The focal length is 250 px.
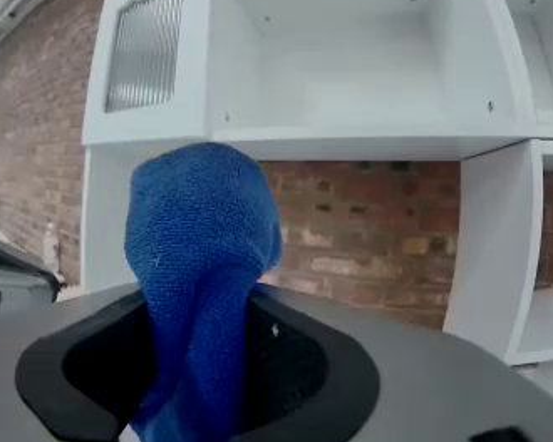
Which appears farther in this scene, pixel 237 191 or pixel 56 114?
pixel 56 114

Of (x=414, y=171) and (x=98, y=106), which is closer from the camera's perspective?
(x=98, y=106)

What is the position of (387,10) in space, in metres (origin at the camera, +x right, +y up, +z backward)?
(0.267, 0.413, -0.424)

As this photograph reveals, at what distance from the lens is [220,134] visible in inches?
12.58

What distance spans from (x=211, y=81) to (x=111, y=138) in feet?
0.690

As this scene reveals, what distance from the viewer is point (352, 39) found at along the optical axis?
468 millimetres

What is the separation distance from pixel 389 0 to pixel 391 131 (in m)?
0.361

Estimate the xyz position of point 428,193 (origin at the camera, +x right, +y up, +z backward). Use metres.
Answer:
(0.332, 0.047, -0.549)

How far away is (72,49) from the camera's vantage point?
0.775m

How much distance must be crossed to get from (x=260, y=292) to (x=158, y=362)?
47 millimetres

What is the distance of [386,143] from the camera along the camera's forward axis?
0.313 metres

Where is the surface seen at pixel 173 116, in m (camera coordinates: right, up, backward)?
(-0.142, 0.147, -0.315)

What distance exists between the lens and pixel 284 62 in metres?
0.507

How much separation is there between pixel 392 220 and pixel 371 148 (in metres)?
0.265

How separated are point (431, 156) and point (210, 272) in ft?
1.537

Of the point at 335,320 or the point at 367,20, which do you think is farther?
the point at 367,20

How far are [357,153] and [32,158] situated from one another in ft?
4.964

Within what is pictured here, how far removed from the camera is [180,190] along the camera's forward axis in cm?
9.2

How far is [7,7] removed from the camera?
0.730 meters

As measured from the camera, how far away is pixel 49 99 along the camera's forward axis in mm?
848

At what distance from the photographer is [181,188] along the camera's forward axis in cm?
9.2

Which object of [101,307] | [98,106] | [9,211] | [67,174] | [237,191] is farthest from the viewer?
[9,211]

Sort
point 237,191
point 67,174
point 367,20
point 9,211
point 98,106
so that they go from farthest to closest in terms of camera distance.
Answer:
point 9,211 > point 67,174 > point 367,20 > point 98,106 > point 237,191
